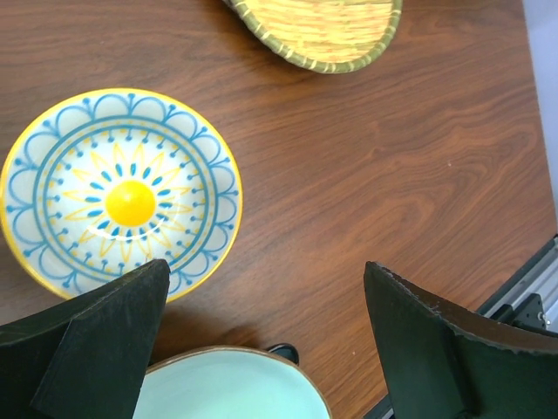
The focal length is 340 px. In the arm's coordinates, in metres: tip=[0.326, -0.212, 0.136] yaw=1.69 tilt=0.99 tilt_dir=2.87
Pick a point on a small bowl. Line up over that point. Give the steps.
Small bowl: pixel (120, 179)
Where the gripper would land: (211, 256)
Gap right in the image ≈ -0.049 m
Gap up in the image ≈ 0.049 m
Image right, in the arm's axes = (cos(yaw), sin(yaw)) = (cos(1.69), sin(1.69)) = (-0.119, 0.993)
Image up, in the arm's axes = (-sin(yaw), cos(yaw)) = (-0.993, -0.119)
Move = gap right · image right + gap up · image up = -0.049 · (-0.119, 0.993) + 0.049 · (-0.993, -0.119) = (-0.043, -0.054) m
Goal = tip + move = (0.326, -0.212) + (-0.043, -0.054) = (0.283, -0.266) m
Length of the move = √((-0.043)² + (-0.054)²) = 0.069 m
Lined up already (within 0.02 m)? 0.069 ≥ 0.02, so no
